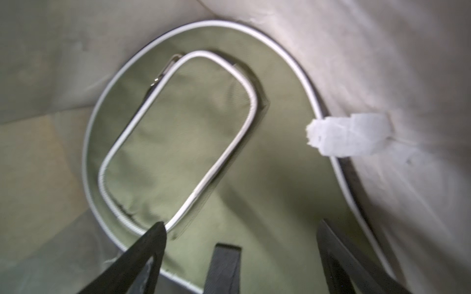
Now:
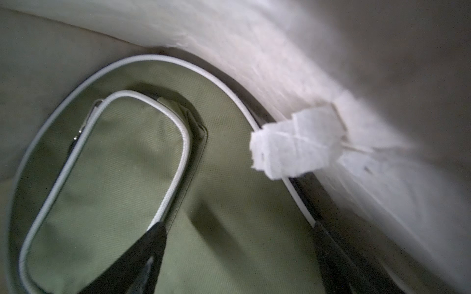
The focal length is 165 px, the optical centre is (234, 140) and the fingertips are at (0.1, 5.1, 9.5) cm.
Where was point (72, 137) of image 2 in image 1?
[149, 82]
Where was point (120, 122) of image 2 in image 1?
[195, 78]
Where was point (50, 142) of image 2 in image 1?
[127, 83]
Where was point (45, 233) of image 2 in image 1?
[120, 158]
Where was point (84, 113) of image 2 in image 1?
[161, 64]
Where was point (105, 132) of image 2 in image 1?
[179, 85]
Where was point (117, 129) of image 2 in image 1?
[191, 85]
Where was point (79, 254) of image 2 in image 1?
[146, 179]
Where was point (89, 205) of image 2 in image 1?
[158, 143]
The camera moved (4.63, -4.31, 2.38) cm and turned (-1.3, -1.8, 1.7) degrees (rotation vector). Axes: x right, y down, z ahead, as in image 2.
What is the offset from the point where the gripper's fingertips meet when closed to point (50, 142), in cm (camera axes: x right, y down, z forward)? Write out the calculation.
Same point in image 1: (127, 83)
Lens distortion: small
With the camera's turn undone = (127, 83) rotated by (1.3, 1.8, -1.7) degrees = (132, 83)
Shift in x = 132 − 50 = 82 px
Pixels from centre = 132 − 234 = -102 px
Depth = (focal length × move right − pixels from centre × move ahead) / shift = (165 × 4.63 − (-102) × 2.38) / 82 = (763.95 − (-242.76)) / 82 = 1006.71 / 82 = 12.3 cm
Right of the camera = (x − centre x) × depth / focal length = (50 − 234) × 12.3 / 165 = -13.7 cm
Down from the camera = (y − centre y) × depth / focal length = (142 − 140) × 12.3 / 165 = 0.1 cm
Offset = (right, down, depth) − fingertips = (-13.7, 0.1, 12.3) − (0.1, 5.1, 9.5) = (-13.8, -5.0, 2.8) cm
Would closing now pinch that exact spot? no
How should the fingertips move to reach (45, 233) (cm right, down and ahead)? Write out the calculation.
Same point in image 1: (120, 158)
Lens distortion: small
With the camera's turn undone = (120, 158) rotated by (1.3, 1.8, -1.7) degrees = (128, 157)
Shift in x = 128 − 45 = 83 px
Pixels from centre = 128 − 234 = -106 px
Depth = (focal length × move right − pixels from centre × move ahead) / shift = (165 × 4.63 − (-106) × 2.38) / 83 = (763.95 − (-252.28)) / 83 = 1016.23 / 83 = 12.2 cm
Right of the camera ≈ -14.1 cm
Down from the camera ≈ 6.4 cm
Offset = (right, down, depth) − fingertips = (-14.1, 6.4, 12.2) − (0.1, 5.1, 9.5) = (-14.2, 1.3, 2.7) cm
Would closing now pinch that exact spot? no
